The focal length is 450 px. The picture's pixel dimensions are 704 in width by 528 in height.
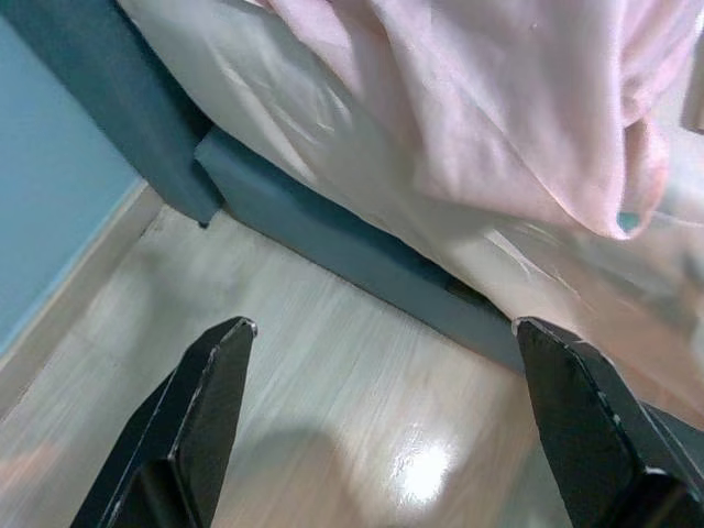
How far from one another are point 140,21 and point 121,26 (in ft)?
0.061

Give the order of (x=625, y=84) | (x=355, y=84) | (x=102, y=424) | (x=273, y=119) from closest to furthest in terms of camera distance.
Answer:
(x=625, y=84) < (x=355, y=84) < (x=273, y=119) < (x=102, y=424)

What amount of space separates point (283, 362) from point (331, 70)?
0.424m

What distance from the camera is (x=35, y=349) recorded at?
54.2 centimetres

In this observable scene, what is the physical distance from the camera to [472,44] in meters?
0.171

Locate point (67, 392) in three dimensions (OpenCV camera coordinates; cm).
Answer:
(-36.6, 16.2, 56.6)

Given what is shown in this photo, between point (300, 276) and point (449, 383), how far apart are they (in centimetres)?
24.6

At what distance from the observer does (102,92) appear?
0.408 m

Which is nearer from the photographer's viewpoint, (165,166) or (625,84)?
(625,84)

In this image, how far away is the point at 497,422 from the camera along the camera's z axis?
57.0cm

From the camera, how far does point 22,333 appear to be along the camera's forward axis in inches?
20.55

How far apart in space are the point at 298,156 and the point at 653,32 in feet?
0.778

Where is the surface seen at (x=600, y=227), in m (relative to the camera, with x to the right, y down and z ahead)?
(0.092, -0.014, 0.168)

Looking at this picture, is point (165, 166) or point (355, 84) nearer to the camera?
point (355, 84)

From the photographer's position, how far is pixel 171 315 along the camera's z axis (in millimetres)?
603

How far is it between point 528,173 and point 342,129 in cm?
13.1

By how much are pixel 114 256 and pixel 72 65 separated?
270mm

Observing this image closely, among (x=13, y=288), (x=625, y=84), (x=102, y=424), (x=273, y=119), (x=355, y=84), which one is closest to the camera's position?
(x=625, y=84)

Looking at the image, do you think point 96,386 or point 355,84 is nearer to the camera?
point 355,84

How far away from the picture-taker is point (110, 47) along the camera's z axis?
1.145 ft

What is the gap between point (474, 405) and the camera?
1.891 ft

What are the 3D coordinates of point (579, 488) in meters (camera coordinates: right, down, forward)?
(0.040, 0.040, 0.080)

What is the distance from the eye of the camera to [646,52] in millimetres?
151
